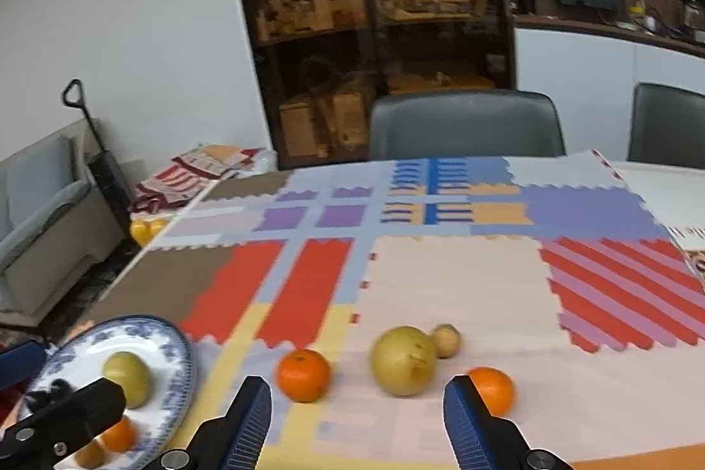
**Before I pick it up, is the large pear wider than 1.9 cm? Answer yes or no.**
yes

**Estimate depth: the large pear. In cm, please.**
25.6

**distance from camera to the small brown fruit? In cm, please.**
29.2

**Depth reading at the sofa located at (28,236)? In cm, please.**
131.1

